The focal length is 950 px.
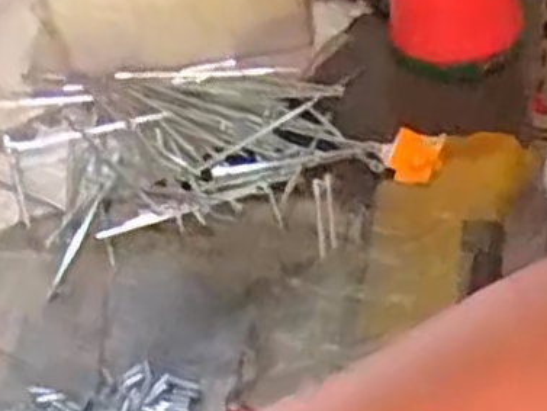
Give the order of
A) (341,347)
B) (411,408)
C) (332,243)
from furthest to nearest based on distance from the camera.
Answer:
1. (332,243)
2. (341,347)
3. (411,408)

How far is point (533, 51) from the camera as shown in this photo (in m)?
1.400

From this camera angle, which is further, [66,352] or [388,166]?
[388,166]

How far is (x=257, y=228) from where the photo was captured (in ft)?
1.650

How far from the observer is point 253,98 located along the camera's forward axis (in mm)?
569

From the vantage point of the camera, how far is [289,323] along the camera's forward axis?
44.7cm

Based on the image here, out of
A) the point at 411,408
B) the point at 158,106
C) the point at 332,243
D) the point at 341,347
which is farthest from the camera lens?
the point at 158,106

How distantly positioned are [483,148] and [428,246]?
75mm

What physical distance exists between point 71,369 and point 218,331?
6.6 centimetres

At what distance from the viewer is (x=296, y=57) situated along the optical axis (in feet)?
2.080

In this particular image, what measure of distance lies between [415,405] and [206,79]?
33.8cm

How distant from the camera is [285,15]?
0.612 meters

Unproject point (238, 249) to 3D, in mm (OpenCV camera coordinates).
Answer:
(-17, 22, 491)

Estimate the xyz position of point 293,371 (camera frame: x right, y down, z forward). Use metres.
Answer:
(0.009, 0.073, 0.424)

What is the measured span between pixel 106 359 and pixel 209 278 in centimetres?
6.1

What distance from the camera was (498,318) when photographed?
32.7 cm

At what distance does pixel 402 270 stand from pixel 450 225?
4.2 centimetres

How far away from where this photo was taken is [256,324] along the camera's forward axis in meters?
0.449

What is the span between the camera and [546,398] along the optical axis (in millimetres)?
305

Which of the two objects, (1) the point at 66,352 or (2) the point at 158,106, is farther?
(2) the point at 158,106

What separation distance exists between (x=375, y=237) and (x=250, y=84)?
14.3 centimetres

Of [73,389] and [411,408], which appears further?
[73,389]

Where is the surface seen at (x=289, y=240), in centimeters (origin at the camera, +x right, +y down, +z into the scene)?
(0.8, 1.8, 49.2)
